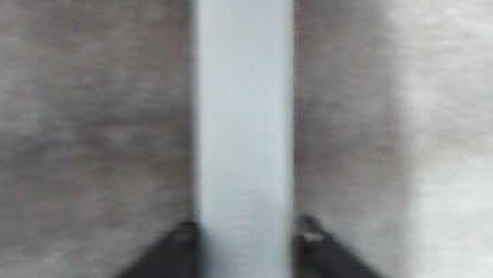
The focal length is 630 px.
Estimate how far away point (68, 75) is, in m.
0.130
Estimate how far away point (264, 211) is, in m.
0.121
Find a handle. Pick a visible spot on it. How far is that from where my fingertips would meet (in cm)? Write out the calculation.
Where the fingertips would meet: at (247, 238), depth ≈ 13.3 cm
Handle: at (243, 53), depth ≈ 11.8 cm
Ahead = object depth − fingertip depth = 11.8 − 13.3 = -1.5 cm
Right of the fingertips ≈ -0.1 cm
Down from the fingertips ≈ -3.8 cm
Distance = √(ahead² + right² + down²) = √((-1.5)² + (-0.1)² + (-3.8)²) = 4.1 cm
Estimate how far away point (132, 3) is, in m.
0.134
